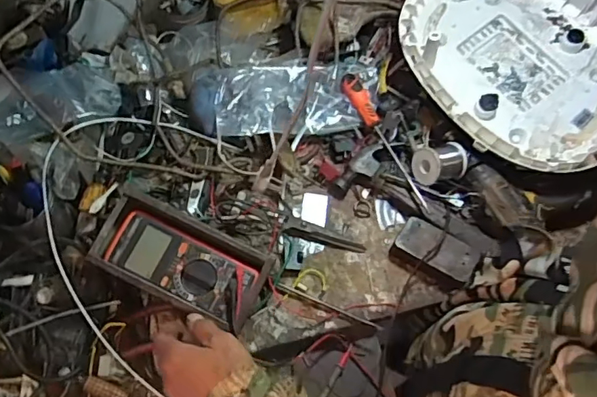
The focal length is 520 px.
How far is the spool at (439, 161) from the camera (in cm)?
69.7
